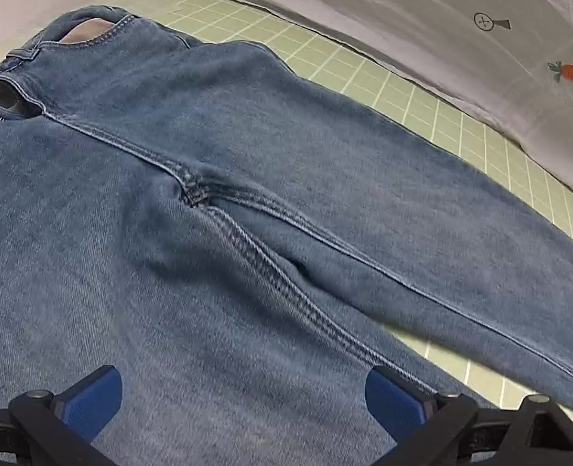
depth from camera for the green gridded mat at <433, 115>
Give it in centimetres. Estimated at 49.3 centimetres.
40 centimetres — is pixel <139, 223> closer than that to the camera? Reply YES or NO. YES
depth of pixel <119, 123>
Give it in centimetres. About 27.9 centimetres.
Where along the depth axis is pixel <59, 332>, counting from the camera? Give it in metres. Maybe 0.189 metres.
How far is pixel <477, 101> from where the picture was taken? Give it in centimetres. Maybe 53.3 centimetres.
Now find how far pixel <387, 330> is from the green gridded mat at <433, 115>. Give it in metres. Roughly 0.339 metres in a straight line.
